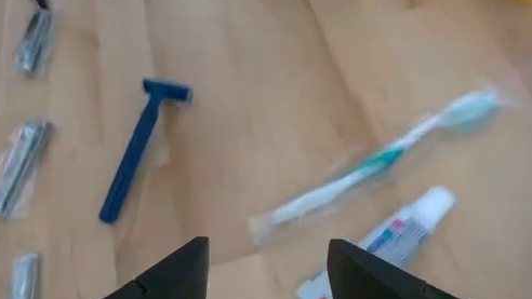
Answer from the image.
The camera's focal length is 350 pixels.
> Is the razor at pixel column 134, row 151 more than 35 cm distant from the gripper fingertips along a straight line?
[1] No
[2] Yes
[1] No
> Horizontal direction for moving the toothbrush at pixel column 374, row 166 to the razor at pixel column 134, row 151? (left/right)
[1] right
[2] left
[2] left
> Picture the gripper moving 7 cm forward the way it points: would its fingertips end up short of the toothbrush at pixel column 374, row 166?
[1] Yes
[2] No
[1] Yes
